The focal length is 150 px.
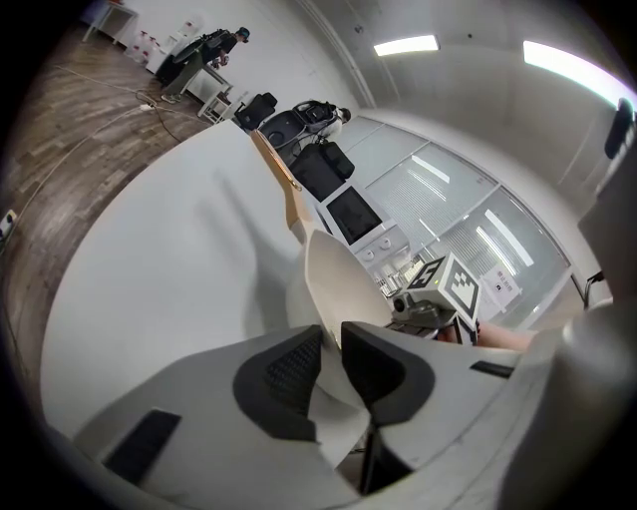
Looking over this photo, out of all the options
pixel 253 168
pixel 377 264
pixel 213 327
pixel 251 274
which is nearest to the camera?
pixel 213 327

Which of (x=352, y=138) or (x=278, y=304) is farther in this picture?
(x=352, y=138)

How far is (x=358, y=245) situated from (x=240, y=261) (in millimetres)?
452

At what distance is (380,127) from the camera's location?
217.2 cm

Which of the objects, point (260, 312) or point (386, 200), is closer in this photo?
point (260, 312)

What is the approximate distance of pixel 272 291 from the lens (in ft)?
0.69

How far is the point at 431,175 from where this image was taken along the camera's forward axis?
1392 millimetres

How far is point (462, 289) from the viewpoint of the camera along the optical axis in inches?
4.57

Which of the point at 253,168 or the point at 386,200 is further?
the point at 386,200

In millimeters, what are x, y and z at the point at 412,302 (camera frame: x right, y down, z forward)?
(116, 61, 163)

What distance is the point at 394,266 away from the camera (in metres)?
0.61

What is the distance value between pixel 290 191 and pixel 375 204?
46.7 centimetres

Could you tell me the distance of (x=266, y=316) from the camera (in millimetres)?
176

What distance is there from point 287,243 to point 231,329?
0.732 feet

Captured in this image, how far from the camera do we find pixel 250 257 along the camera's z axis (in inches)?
8.34

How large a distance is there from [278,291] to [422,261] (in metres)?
1.42

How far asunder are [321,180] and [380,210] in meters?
0.83

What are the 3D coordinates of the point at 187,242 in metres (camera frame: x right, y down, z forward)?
(-0.146, -0.013, 0.139)

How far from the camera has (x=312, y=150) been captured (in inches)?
43.13

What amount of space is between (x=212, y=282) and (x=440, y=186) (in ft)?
6.67

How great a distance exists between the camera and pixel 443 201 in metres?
1.23

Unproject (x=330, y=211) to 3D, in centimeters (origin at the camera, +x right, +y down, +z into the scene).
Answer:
(5.8, -21.4, 70.9)

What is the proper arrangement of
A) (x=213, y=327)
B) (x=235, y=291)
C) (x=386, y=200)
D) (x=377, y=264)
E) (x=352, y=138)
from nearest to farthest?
(x=213, y=327)
(x=235, y=291)
(x=377, y=264)
(x=386, y=200)
(x=352, y=138)
